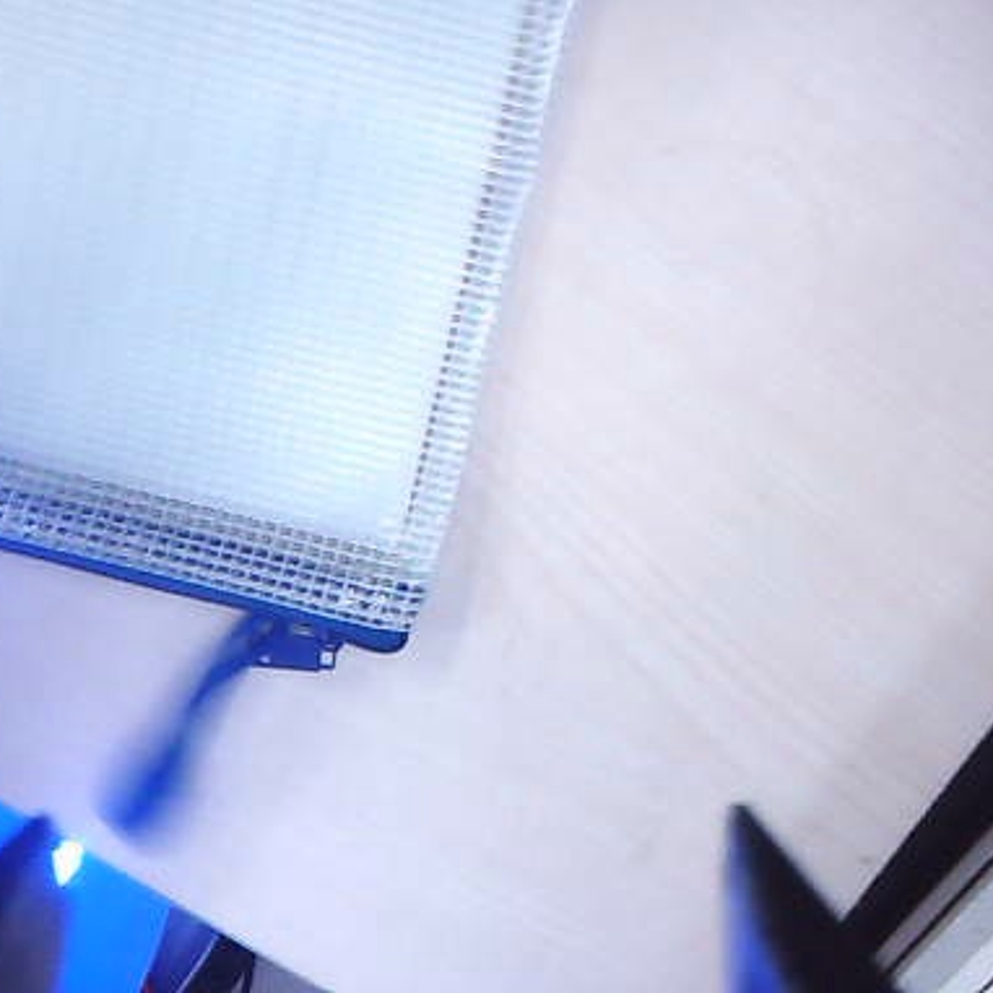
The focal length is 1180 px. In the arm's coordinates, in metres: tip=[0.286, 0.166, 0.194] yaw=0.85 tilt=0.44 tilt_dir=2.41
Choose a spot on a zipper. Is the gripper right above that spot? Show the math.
Zipper: at (292, 648)
Where the gripper would land: (485, 454)
Error right in the picture ~ -0.042 m
Error up in the picture ~ -0.043 m
Picture right, in the arm's axes = (cos(yaw), sin(yaw)) = (cos(0.85), sin(0.85)) = (0.660, 0.751)
Picture up, in the arm's axes = (-sin(yaw), cos(yaw)) = (-0.751, 0.660)
Move = error right * picture right + error up * picture up = -0.042 * (0.660, 0.751) + (-0.043) * (-0.751, 0.660) = (0.005, -0.060) m
Goal = tip + move = (0.286, 0.166) + (0.005, -0.060) = (0.291, 0.106) m
Length of the move = sqrt(0.005**2 + (-0.060)**2) = 0.060 m
Lined up (within 0.02 m)? 0.060 >= 0.02, so no
